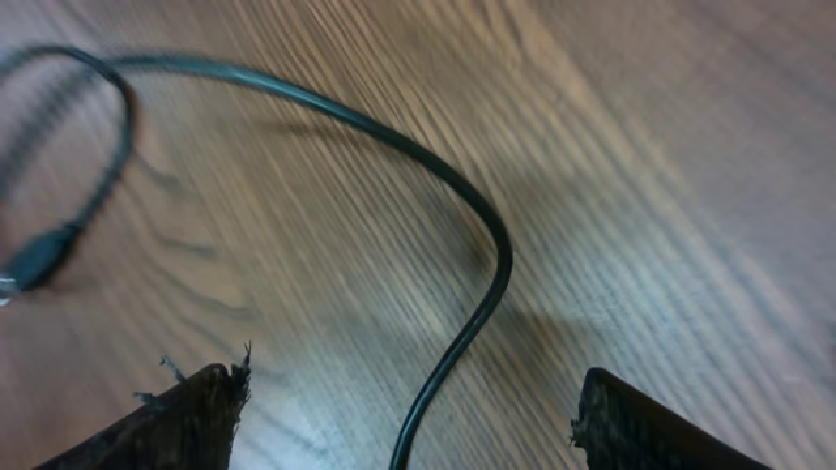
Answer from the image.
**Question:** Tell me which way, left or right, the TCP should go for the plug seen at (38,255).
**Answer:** My answer: left.

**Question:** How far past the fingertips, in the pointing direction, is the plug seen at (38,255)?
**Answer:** Around 4.2 inches to go.

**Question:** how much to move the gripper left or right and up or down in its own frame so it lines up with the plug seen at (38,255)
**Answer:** The gripper should go 7.1 inches to the left and 0.9 inches down.

